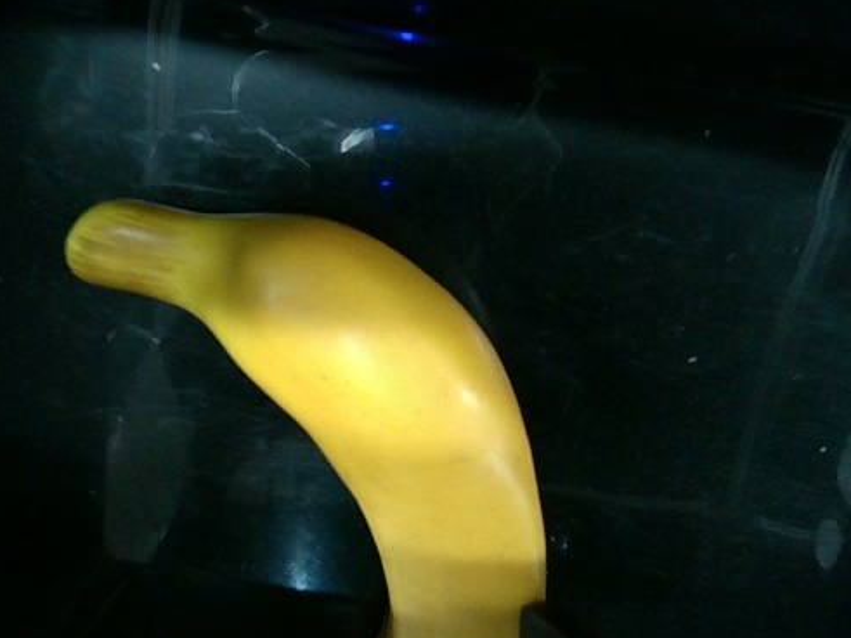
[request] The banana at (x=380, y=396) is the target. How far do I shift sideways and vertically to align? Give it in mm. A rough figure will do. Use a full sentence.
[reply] In its own frame, the gripper should go toward the banana at (x=380, y=396) by 10mm to the right and 56mm up.
